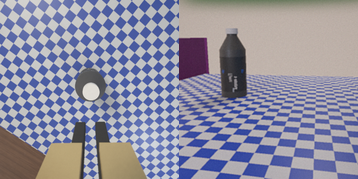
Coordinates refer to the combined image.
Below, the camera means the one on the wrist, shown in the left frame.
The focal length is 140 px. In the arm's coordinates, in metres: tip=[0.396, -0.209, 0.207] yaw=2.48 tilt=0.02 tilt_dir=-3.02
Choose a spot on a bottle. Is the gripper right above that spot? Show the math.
Bottle: pixel (89, 87)
Going straight down, the gripper lands at: (89, 94)
Gap right in the picture ≈ 0.001 m
Gap up in the picture ≈ 0.012 m
Picture right, in the arm's axes = (cos(yaw), sin(yaw)) = (cos(2.48), sin(2.48)) = (-0.789, 0.614)
Picture up, in the arm's axes = (-sin(yaw), cos(yaw)) = (-0.614, -0.789)
Move = gap right × picture right + gap up × picture up = 0.001 × (-0.789, 0.614) + 0.012 × (-0.614, -0.789) = (-0.008, -0.009) m
New position = tip + move = (0.396, -0.209) + (-0.008, -0.009) = (0.388, -0.218) m
Length of the move = √((-0.008)² + (-0.009)²) = 0.012 m
Lined up (within 0.02 m)? 0.012 < 0.02, so yes
